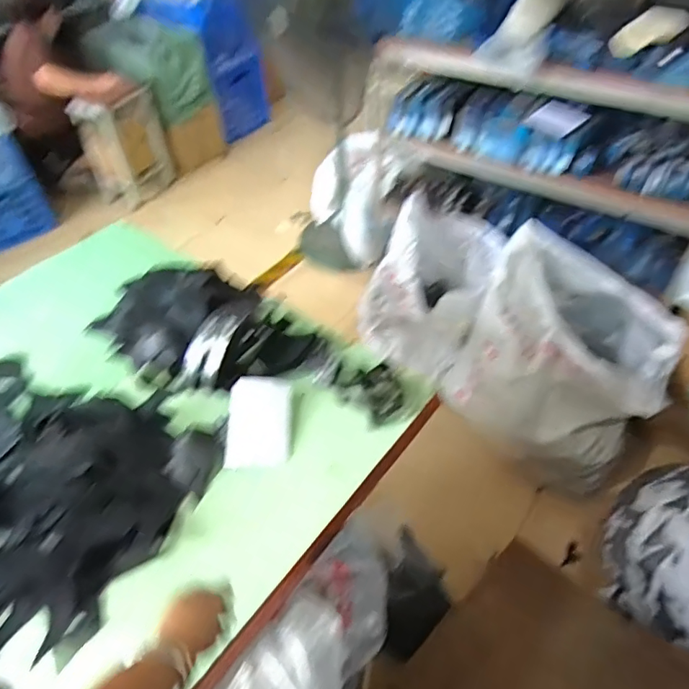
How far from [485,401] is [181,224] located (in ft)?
6.356

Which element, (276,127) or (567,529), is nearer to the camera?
(567,529)

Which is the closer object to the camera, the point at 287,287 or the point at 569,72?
the point at 569,72

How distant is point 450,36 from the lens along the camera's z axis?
1.470 metres

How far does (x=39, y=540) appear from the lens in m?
0.742

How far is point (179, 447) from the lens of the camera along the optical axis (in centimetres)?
88.5

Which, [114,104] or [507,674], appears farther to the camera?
[114,104]

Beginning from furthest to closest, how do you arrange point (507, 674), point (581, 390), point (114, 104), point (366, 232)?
point (114, 104), point (366, 232), point (581, 390), point (507, 674)

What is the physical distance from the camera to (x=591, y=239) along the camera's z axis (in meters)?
1.626

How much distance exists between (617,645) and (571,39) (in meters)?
1.501

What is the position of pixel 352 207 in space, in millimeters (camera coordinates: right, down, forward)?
(37, -610, 2253)

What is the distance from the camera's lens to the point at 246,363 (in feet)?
3.456

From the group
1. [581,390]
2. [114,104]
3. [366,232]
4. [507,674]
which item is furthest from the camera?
[114,104]

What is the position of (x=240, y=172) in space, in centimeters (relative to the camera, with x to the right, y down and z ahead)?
(-54.5, -90.0, 264.3)

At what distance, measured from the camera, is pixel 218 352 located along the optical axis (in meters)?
0.965

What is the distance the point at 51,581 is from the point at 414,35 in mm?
1631

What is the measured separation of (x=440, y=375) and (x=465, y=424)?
0.717 ft

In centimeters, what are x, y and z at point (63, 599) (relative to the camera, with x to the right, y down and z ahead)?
(-39.9, 36.1, 71.5)

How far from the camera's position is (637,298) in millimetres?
1484

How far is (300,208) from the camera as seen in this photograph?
256.9 centimetres

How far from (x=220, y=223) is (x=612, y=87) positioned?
6.495 feet

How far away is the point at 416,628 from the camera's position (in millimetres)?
1238

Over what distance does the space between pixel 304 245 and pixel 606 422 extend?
1535 mm
